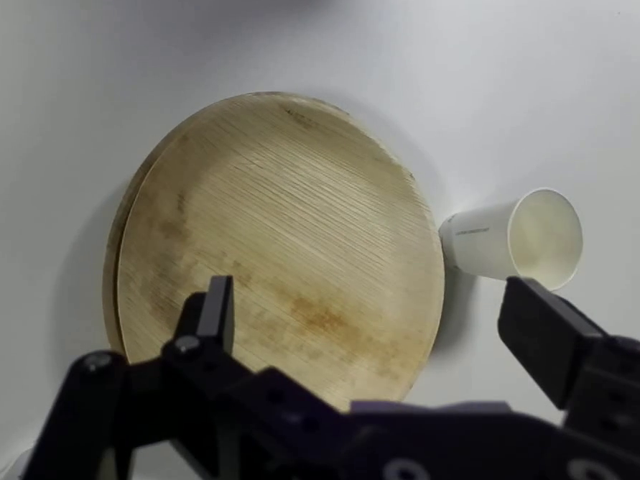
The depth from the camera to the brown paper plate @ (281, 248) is 14.0 inches.
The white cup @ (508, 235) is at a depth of 14.7 inches.
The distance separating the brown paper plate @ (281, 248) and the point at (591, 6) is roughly 18.0 inches.
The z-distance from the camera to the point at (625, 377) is 4.3 inches.
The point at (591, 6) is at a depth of 22.1 inches.
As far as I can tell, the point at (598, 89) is 22.1 inches from the camera.
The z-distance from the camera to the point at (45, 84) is 12.2 inches.
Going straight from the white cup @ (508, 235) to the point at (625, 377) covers 10.9 inches.
